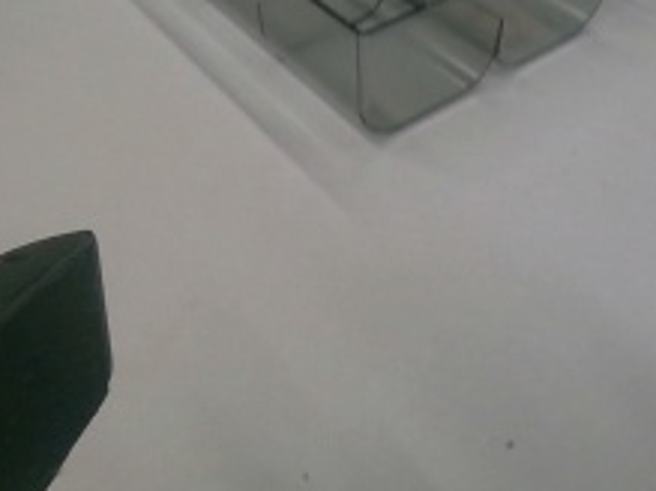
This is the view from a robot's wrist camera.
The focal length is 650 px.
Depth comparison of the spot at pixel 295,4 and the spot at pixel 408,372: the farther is the spot at pixel 295,4.
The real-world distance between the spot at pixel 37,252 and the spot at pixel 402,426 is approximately 10 centimetres.
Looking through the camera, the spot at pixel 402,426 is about 16 centimetres away.
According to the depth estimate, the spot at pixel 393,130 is 22 centimetres from the camera.
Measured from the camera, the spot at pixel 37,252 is 8 centimetres away.
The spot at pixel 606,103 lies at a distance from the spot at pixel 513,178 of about 5 centimetres.
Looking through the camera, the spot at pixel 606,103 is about 23 centimetres away.
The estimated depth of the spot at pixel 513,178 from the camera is 21 centimetres.
